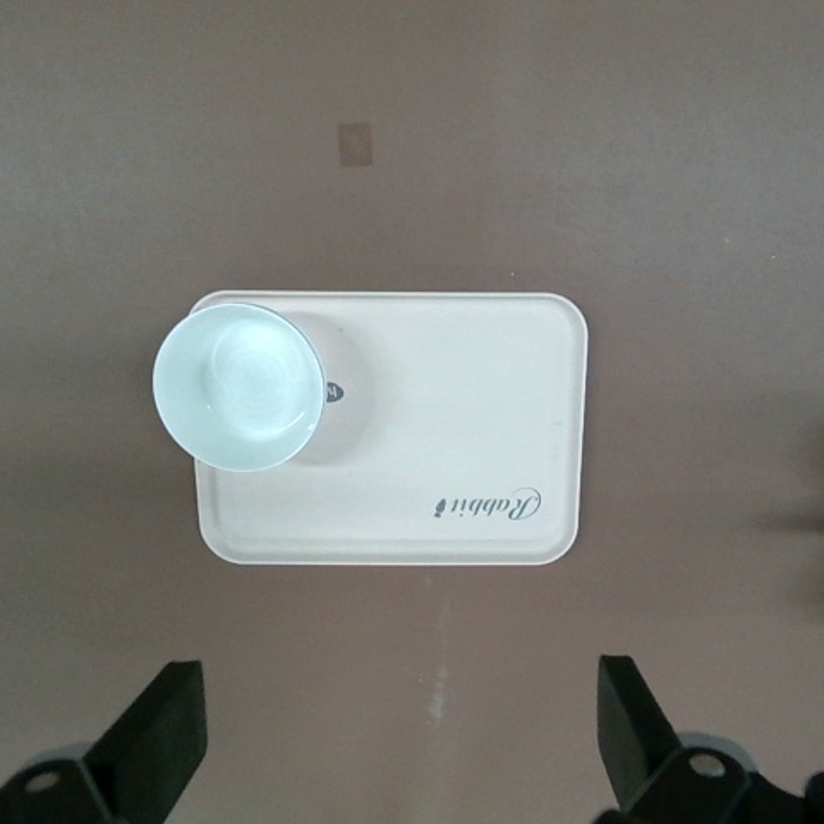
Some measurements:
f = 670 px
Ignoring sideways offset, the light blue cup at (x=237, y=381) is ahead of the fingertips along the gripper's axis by 35.0 centimeters.
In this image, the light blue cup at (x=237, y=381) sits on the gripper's left.
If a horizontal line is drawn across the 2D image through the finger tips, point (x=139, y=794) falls below it.
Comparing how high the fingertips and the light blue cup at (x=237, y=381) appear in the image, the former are lower.
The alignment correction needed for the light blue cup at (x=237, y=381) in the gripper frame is 15.0 centimeters to the left and 6.0 centimeters up.
